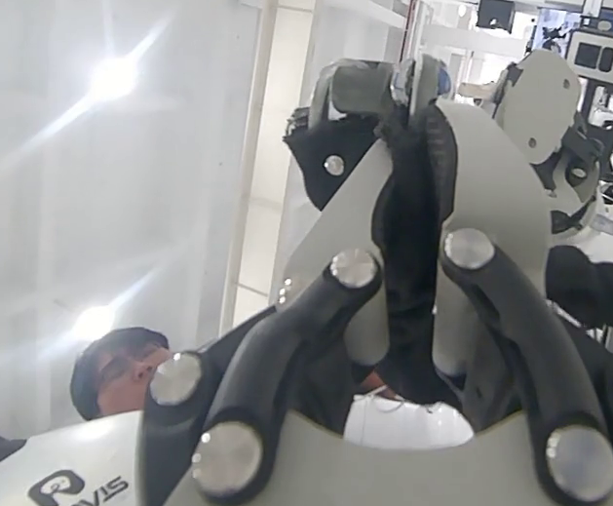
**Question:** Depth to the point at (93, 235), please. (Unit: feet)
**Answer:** Roughly 13 feet.

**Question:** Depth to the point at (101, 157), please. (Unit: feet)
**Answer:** Roughly 13 feet.

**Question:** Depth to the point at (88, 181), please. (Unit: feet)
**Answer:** Roughly 13 feet.

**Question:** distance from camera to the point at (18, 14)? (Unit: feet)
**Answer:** Roughly 10 feet.

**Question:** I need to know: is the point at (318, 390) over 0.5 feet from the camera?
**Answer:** No.

